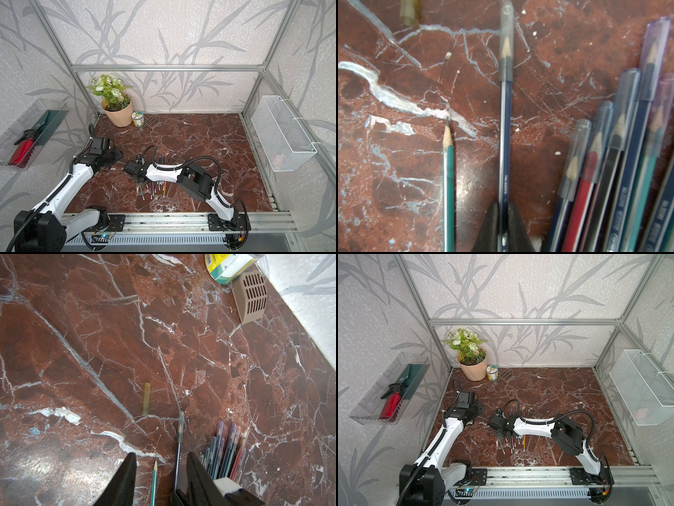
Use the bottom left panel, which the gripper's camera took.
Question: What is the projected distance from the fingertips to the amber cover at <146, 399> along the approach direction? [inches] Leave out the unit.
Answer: 4.6

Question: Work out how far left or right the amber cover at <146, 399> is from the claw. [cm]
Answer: left 2.3

